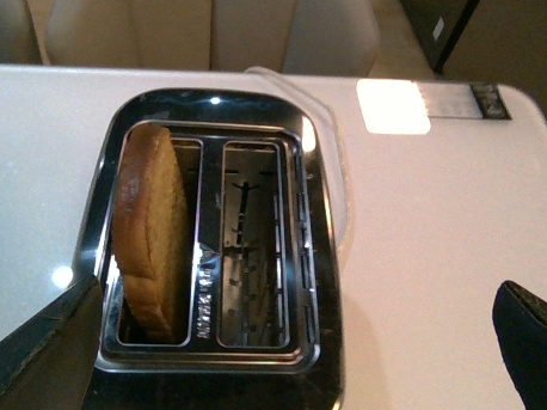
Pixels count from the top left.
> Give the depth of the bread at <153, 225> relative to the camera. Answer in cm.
Maybe 25.7 cm.
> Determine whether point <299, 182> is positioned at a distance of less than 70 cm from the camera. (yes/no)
yes
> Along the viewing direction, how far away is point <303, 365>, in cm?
About 25.0 cm from the camera.
